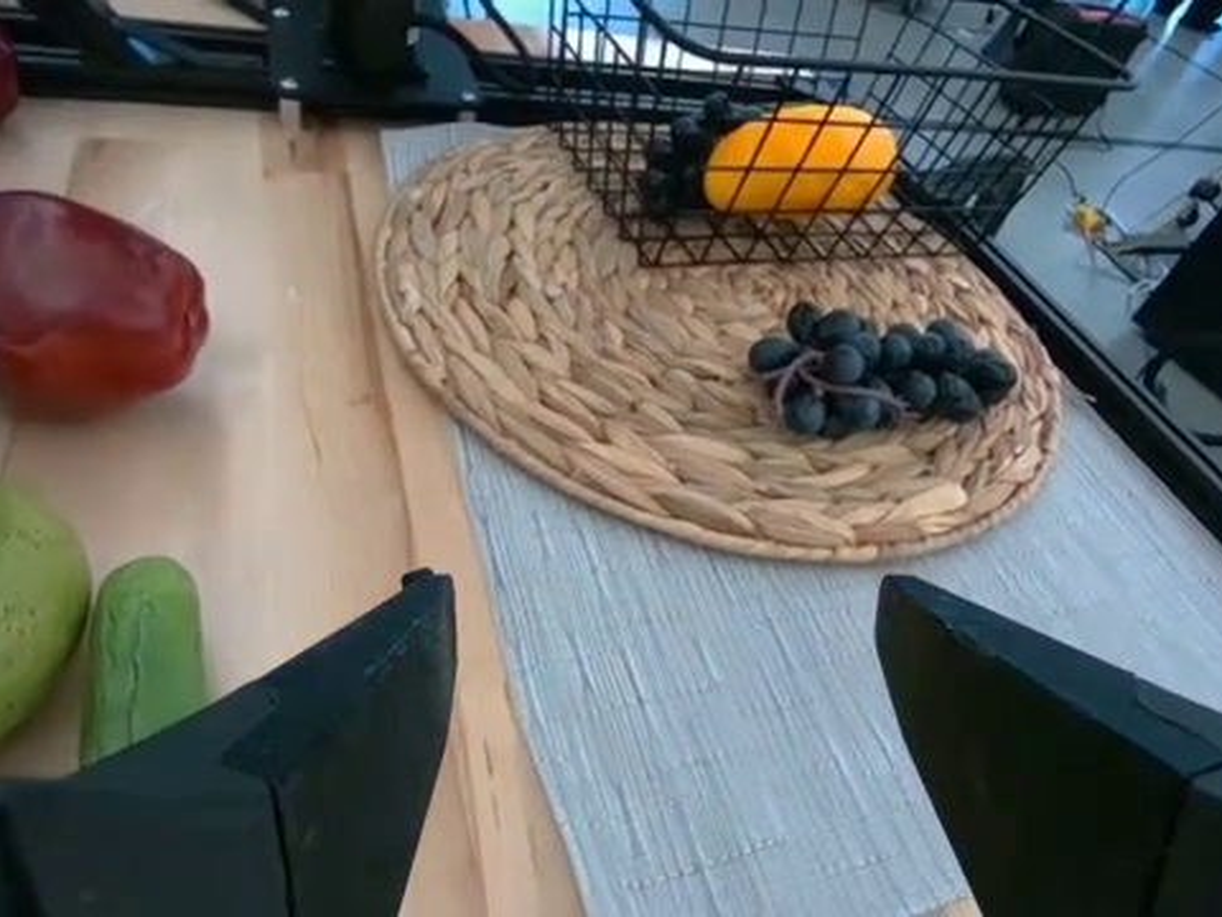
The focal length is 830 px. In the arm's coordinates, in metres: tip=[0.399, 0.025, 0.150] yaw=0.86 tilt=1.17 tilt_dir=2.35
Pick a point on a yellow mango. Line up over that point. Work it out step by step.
Yellow mango: at (800, 154)
Where the gripper would land: below the picture
Offset right in the picture ≈ 0.108 m
Offset up in the picture ≈ 0.353 m
Picture right, in the arm's axes = (cos(yaw), sin(yaw)) = (cos(0.86), sin(0.86)) = (0.652, 0.758)
Picture up, in the arm's axes = (-sin(yaw), cos(yaw)) = (-0.758, 0.652)
Move = offset right · picture right + offset up · picture up = 0.108 · (0.652, 0.758) + 0.353 · (-0.758, 0.652) = (-0.197, 0.312) m
Target = tip + move = (0.399, 0.025) + (-0.197, 0.312) = (0.202, 0.337) m
Length of the move = √((-0.197)² + 0.312²) = 0.369 m
Already lined up (within 0.02 m)? 0.369 ≥ 0.02, so no
